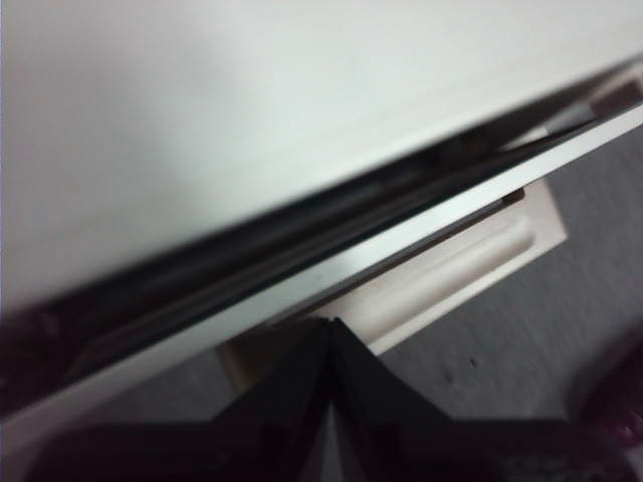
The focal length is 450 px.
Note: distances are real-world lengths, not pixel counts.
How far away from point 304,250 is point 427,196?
0.140ft

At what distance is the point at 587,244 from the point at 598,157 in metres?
0.09

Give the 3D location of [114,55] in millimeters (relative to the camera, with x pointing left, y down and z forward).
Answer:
(56, -48, 119)

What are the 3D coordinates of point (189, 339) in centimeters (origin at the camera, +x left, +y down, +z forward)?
(3.0, 2.1, 9.8)

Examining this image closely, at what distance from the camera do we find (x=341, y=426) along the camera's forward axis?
0.348ft

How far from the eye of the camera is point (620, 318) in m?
0.40

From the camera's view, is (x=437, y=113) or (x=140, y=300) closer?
(x=437, y=113)

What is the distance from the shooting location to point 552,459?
0.170ft

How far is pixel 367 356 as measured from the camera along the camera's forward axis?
0.10 meters

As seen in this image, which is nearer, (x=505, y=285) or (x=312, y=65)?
(x=312, y=65)

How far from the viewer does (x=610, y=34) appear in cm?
17.5

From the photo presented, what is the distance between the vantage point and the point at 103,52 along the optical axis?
0.12m

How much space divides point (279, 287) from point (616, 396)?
0.35 metres

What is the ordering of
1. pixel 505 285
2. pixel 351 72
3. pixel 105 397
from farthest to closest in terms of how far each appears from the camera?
pixel 505 285, pixel 351 72, pixel 105 397

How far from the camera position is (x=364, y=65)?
14.0 centimetres

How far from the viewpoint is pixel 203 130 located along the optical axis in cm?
12.0

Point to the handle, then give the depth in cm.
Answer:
(453, 277), 17.0 cm
